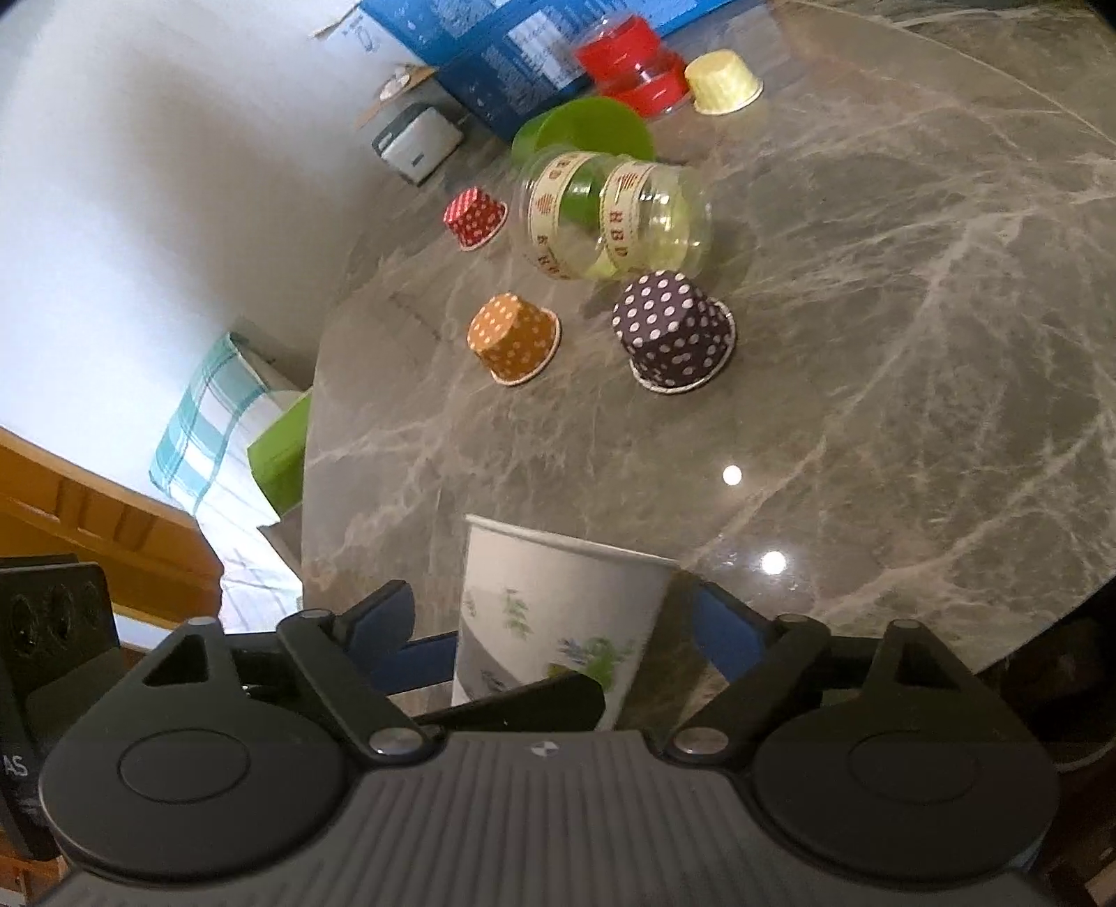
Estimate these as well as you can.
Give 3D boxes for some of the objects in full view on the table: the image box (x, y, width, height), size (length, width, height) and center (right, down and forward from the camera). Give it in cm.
- red polka dot cupcake liner: [612, 270, 125, 124]; [4.1, 4.1, 3.0]; [5.0, -5.0, 20.9] cm

